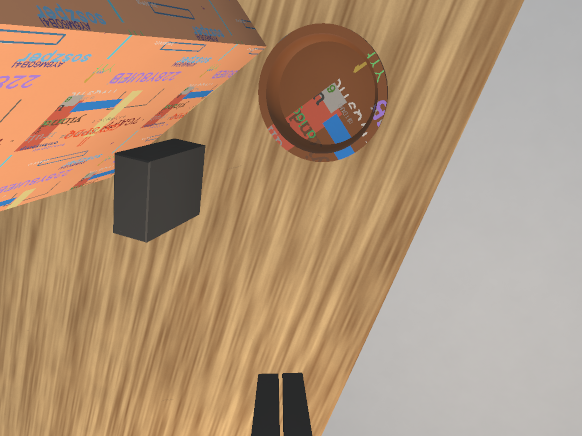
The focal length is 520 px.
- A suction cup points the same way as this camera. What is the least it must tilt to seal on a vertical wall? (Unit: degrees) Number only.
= 65
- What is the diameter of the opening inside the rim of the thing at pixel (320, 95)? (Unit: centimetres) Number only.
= 6.3
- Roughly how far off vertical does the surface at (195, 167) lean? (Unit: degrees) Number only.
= 0
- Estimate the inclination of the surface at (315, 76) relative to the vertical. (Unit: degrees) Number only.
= 90
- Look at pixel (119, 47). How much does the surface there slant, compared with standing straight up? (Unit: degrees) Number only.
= 0
